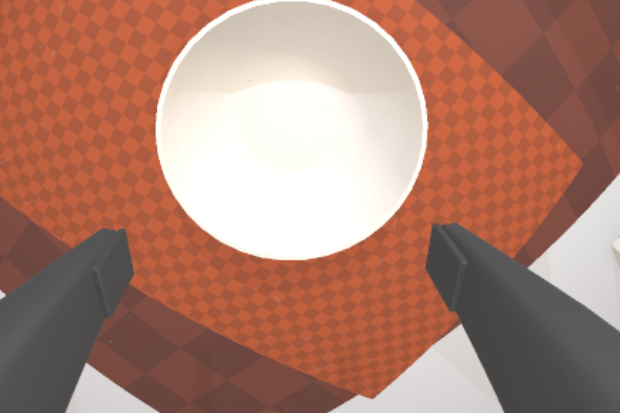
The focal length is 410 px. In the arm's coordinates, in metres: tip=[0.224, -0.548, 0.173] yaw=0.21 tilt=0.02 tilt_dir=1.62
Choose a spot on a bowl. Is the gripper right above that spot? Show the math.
Bowl: at (292, 127)
Going straight down, the gripper lands at: (277, 139)
Error right in the image ≈ 0.010 m
Error up in the image ≈ 0.008 m
Image right, in the arm's axes = (cos(yaw), sin(yaw)) = (cos(0.21), sin(0.21)) = (0.978, 0.208)
Image up, in the arm's axes = (-sin(yaw), cos(yaw)) = (-0.208, 0.978)
Move = error right × image right + error up × image up = 0.010 × (0.978, 0.208) + 0.008 × (-0.208, 0.978) = (0.008, 0.010) m
New position = tip + move = (0.224, -0.548) + (0.008, 0.010) = (0.232, -0.538) m
Distance to move = √(0.008² + 0.010²) = 0.013 m
Lined up (within 0.02 m)? 0.013 < 0.02, so yes
